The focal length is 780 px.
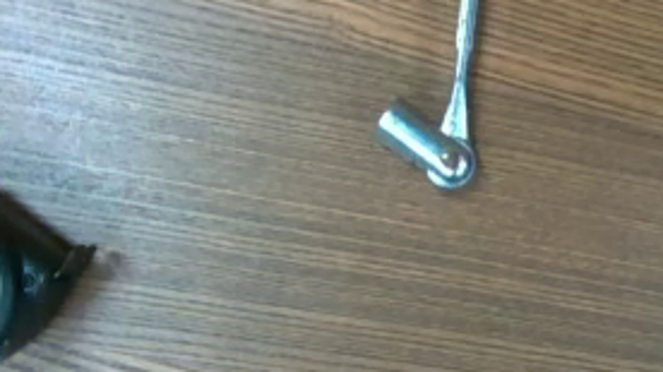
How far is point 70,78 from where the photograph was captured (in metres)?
0.278

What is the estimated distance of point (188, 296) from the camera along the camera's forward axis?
0.271 m

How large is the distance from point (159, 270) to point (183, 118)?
0.051 meters

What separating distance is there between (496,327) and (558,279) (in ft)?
0.092

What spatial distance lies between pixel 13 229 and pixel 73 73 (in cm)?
5.7

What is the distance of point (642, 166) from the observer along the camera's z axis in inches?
10.53

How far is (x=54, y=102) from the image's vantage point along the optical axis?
277mm

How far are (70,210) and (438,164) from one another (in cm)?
12.2

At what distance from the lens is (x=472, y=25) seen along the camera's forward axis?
270mm

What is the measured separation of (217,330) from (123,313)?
3.1cm

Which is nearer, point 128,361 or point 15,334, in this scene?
point 15,334

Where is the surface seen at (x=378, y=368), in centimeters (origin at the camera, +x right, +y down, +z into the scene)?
(1.6, 6.3, 26.7)

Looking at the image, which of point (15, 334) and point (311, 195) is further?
point (311, 195)

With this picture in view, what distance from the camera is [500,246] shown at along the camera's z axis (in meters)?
0.268

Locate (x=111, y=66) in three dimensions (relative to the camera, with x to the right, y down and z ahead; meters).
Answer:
(-0.071, -0.039, 0.278)

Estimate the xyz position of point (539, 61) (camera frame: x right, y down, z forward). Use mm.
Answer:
(74, -44, 272)

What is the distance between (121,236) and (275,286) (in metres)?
0.053

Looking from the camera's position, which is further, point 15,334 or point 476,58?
point 476,58

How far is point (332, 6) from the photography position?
27.6 cm

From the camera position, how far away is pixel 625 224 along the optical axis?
10.48 inches

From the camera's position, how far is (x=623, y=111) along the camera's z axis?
0.883 feet
